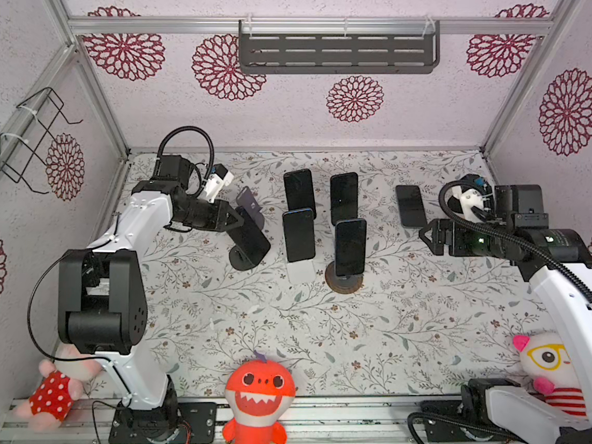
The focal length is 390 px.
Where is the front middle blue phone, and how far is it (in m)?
(299, 225), 0.880 m
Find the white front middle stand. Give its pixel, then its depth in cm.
(302, 272), 95.8 cm
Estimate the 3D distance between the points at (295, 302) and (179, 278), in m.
0.29
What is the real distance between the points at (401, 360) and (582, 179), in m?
0.59
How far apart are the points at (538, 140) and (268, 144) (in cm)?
77.9
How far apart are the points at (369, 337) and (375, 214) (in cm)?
34.3
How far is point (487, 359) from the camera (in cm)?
83.7
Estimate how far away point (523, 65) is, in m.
1.05
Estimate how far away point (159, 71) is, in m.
1.06
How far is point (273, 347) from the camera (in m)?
0.85
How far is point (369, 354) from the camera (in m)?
0.84
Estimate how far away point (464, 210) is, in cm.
68.9
